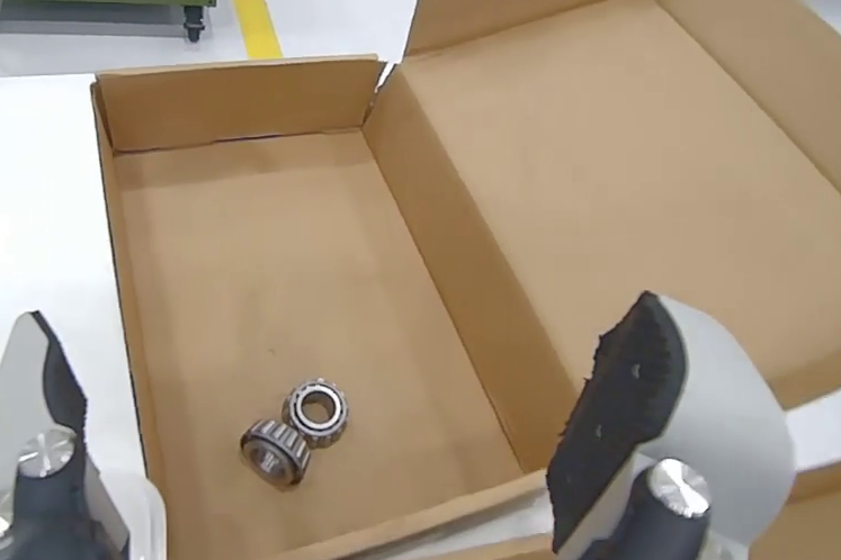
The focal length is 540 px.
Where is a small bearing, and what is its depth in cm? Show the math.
Position in the image: (318, 413)
Opposite edges: (295, 388), (340, 434)
Size in pixels = sqrt((340 - 295)^2 + (434 - 388)^2) = 64 px
Physical size ≈ 3.5 cm
Distance = focal length * physical size / size in pixels = 540 * 3.5 / 64 = 29.5 cm
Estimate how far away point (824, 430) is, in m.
1.10
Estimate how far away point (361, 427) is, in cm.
31.1
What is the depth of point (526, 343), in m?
0.30
